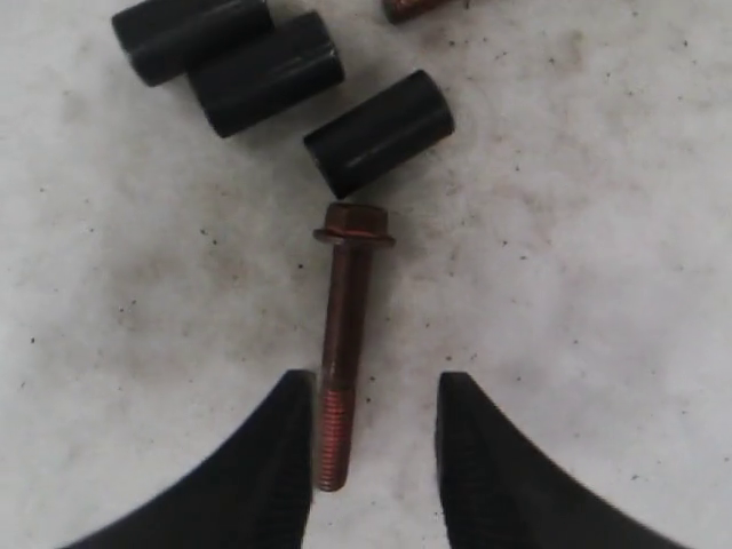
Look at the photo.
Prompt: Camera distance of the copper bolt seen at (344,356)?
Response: 139 mm

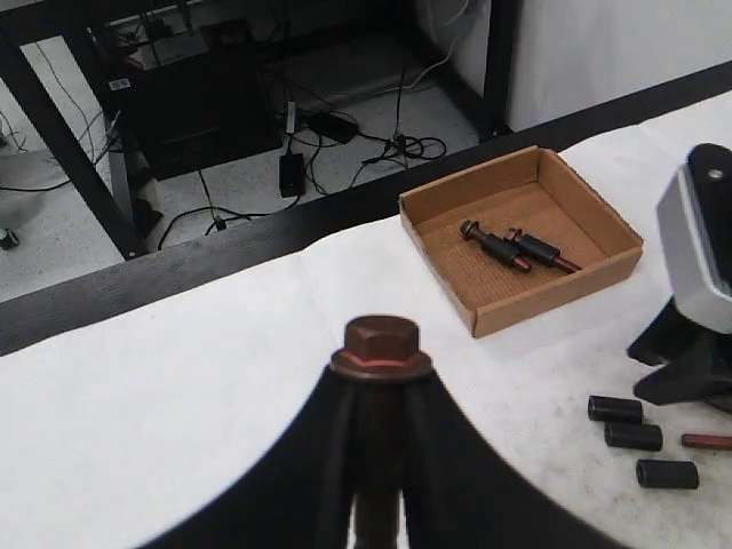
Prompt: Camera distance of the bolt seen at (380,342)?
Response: 106 mm

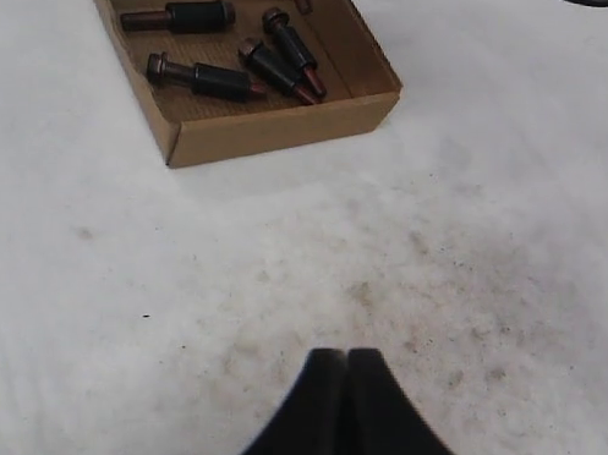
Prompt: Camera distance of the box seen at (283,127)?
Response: 360 mm

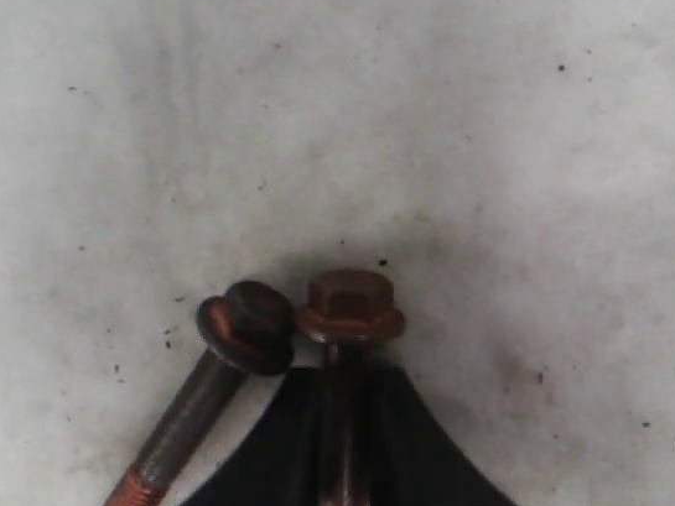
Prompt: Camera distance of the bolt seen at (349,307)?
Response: 105 mm

